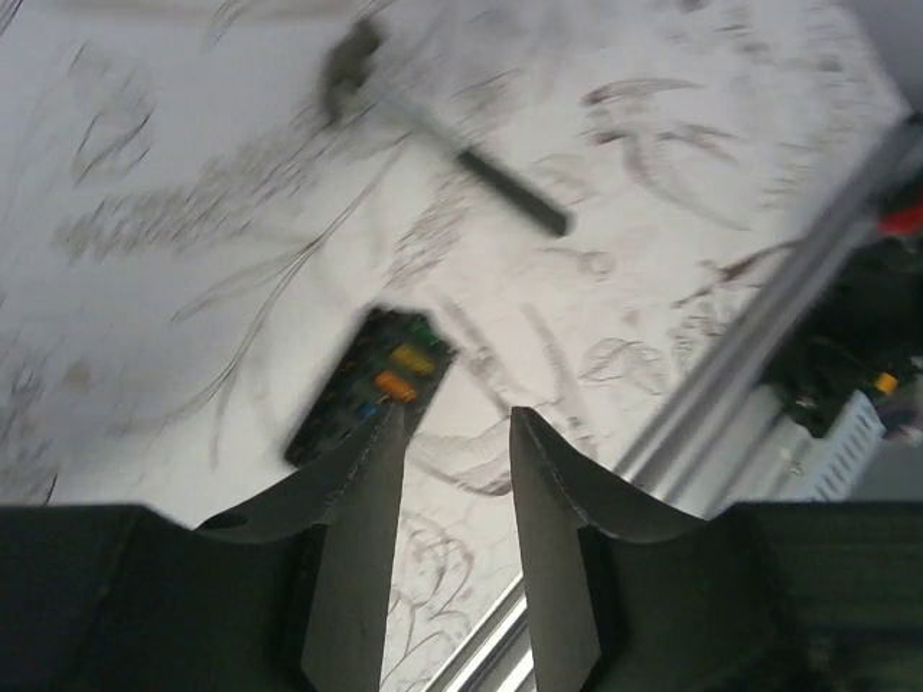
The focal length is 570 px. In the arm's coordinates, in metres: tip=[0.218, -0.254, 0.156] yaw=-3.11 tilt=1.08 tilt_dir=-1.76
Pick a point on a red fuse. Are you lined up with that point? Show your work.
Red fuse: at (390, 382)
Spot straight below the gripper: (339, 428)
Error right in the image ≈ 0.018 m
Error up in the image ≈ 0.020 m
Image right, in the arm's axes = (cos(yaw), sin(yaw)) = (cos(-3.11), sin(-3.11)) = (-1.000, -0.032)
Image up, in the arm's axes = (-sin(yaw), cos(yaw)) = (0.032, -1.000)
Move = error right × image right + error up × image up = 0.018 × (-1.000, -0.032) + 0.020 × (0.032, -1.000) = (-0.017, -0.021) m
New position = tip + move = (0.218, -0.254) + (-0.017, -0.021) = (0.201, -0.275) m
Length of the move = √((-0.017)² + (-0.021)²) = 0.027 m
Lined up (within 0.02 m)? 0.027 ≥ 0.02, so no
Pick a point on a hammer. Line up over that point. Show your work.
Hammer: at (348, 65)
Spot straight below the gripper: (339, 428)
Error right in the image ≈ -0.005 m
Error up in the image ≈ 0.192 m
Image right, in the arm's axes = (cos(yaw), sin(yaw)) = (cos(-3.11), sin(-3.11)) = (-1.000, -0.032)
Image up, in the arm's axes = (-sin(yaw), cos(yaw)) = (0.032, -1.000)
Move = error right × image right + error up × image up = -0.005 × (-1.000, -0.032) + 0.192 × (0.032, -1.000) = (0.011, -0.192) m
New position = tip + move = (0.218, -0.254) + (0.011, -0.192) = (0.229, -0.446) m
Length of the move = √(0.011² + (-0.192)²) = 0.192 m
Lined up before the move (within 0.02 m)? 0.192 ≥ 0.02, so no
